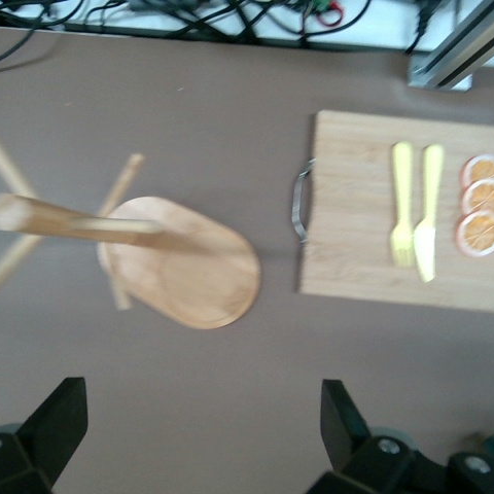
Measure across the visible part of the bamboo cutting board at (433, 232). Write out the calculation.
Physical size ≈ 23.4 cm
Endpoints: (427, 303), (443, 123)
Apparent size = √((443 - 427)² + (303 - 123)²) = 181 px
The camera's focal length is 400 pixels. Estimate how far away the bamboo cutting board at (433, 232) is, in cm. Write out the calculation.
Distance = focal length × physical size / apparent size = 400 × 23.4 / 181 = 51.7 cm
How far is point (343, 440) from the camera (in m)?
0.121
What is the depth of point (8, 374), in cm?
53.5
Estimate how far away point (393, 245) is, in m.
0.509
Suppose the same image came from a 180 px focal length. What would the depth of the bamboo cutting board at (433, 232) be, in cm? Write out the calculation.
Distance = focal length × physical size / apparent size = 180 × 23.4 / 181 = 23.3 cm
